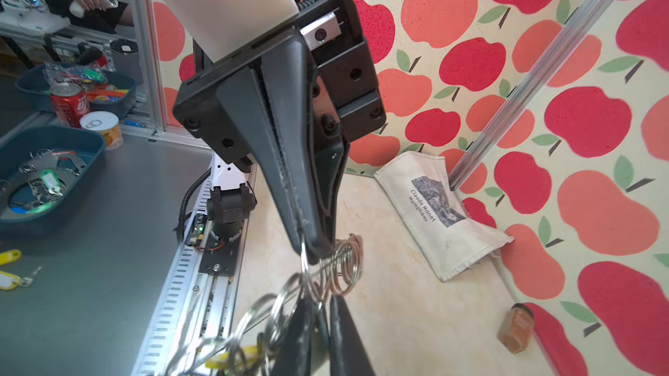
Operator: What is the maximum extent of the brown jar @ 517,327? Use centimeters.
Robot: About 10.7 cm.
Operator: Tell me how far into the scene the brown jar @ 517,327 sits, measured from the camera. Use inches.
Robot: About 22.9 in.
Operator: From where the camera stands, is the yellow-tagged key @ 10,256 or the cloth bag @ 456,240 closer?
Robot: The yellow-tagged key.
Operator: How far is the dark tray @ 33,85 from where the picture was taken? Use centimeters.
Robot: About 69.2 cm.
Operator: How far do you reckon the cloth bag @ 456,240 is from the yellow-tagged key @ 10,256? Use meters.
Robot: About 0.924 m.
